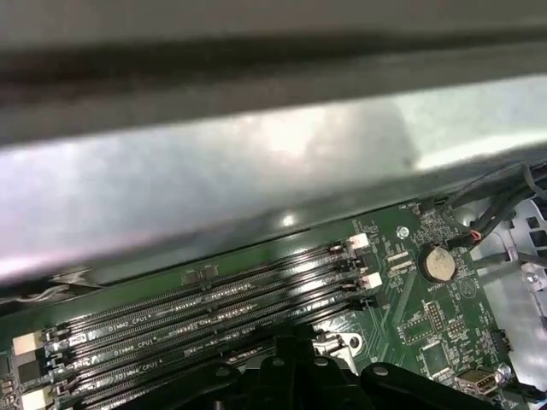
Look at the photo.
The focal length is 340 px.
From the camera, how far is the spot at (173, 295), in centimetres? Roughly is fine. approximately 16 centimetres
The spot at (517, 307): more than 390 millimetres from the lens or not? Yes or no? no
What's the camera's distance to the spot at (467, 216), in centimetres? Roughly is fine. approximately 23 centimetres
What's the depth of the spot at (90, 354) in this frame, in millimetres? approximately 142 millimetres
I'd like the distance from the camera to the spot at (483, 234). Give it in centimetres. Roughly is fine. approximately 23 centimetres
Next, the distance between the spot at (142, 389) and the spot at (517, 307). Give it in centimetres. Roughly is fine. approximately 24 centimetres
